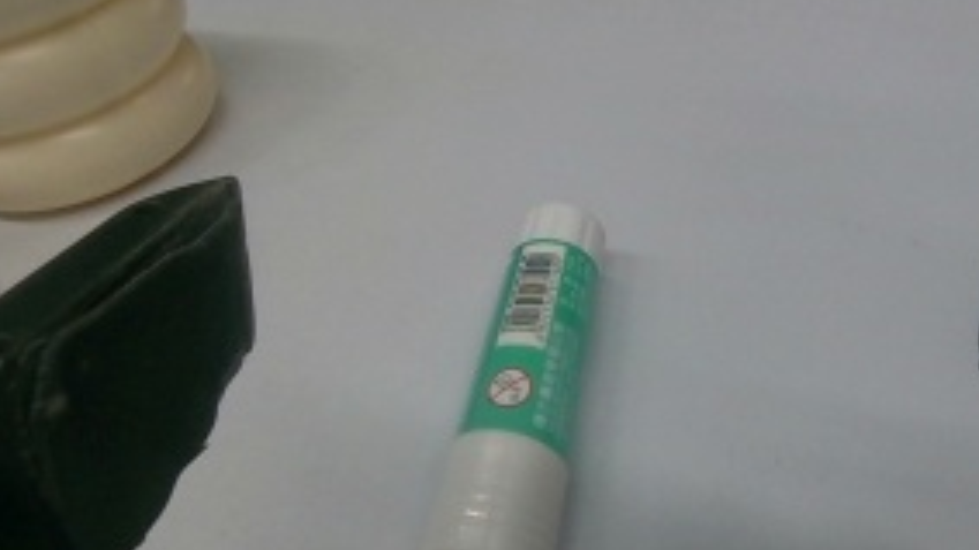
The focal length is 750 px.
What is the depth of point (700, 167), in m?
0.249
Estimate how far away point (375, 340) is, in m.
0.208
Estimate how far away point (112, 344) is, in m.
0.060
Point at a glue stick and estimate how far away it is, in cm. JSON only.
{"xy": [499, 496], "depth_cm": 14.3}
